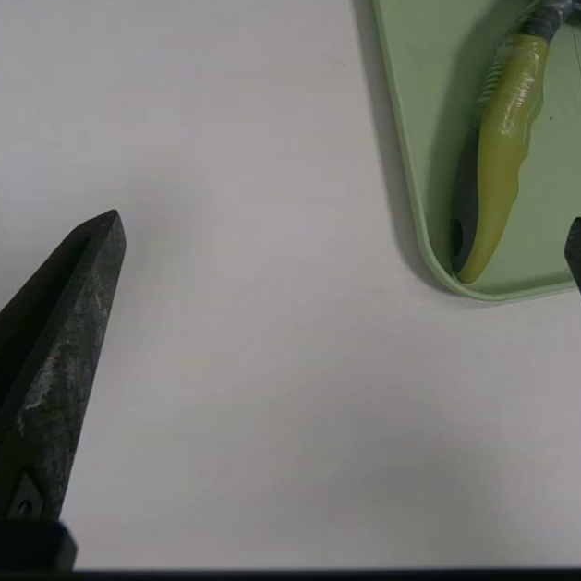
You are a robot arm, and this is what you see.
Tell me the distance from the camera to the brush handle.
a. 45.7 cm
b. 26.4 cm
b
Judging by the image, how wide do you think the brush handle is?
a. 1.3 cm
b. 0.7 cm
c. 2.6 cm
c
Along whichever side is longest, how long is the brush handle?
a. 23.6 cm
b. 11.8 cm
b
